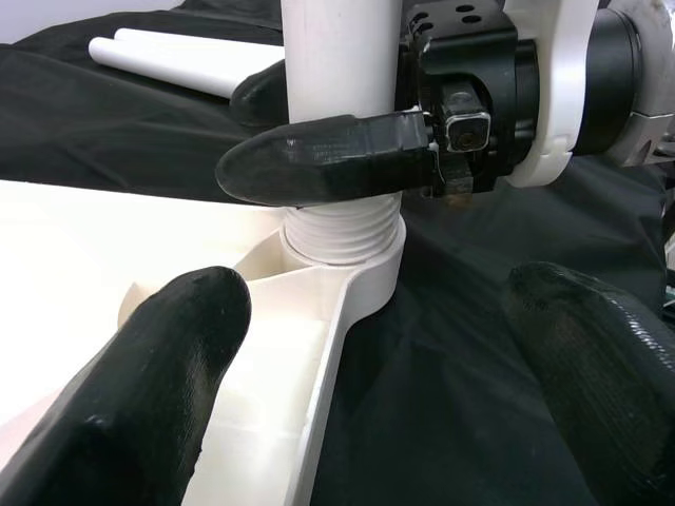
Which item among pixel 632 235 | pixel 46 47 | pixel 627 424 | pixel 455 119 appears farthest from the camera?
pixel 46 47

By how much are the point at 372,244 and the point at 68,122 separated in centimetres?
26.4

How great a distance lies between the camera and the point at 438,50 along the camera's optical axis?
0.392 ft

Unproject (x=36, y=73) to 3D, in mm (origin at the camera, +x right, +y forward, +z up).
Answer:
(-249, 353, 148)

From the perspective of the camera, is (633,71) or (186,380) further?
(633,71)

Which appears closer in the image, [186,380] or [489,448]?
[186,380]

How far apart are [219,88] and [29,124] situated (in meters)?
0.135

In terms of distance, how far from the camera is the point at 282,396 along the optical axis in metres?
0.156

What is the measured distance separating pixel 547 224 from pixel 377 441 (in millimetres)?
168

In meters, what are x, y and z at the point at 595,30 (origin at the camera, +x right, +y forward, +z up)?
(0.074, 0.122, 0.064)

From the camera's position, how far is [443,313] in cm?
19.7

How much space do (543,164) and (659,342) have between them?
80mm

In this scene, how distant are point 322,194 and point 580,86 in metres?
0.077

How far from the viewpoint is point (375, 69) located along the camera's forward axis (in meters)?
0.124

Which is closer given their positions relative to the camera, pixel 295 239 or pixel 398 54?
pixel 398 54

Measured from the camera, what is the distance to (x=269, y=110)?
181mm

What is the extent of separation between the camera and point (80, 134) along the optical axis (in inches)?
11.55

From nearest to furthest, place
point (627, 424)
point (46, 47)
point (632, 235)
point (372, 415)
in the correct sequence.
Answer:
1. point (627, 424)
2. point (372, 415)
3. point (632, 235)
4. point (46, 47)

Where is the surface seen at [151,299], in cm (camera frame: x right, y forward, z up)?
(-3.4, 7.7, -0.9)

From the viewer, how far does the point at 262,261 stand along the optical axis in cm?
18.1

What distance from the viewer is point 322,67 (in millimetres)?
125

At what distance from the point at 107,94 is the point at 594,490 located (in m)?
0.382

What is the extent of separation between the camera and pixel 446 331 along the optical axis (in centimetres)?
18.9
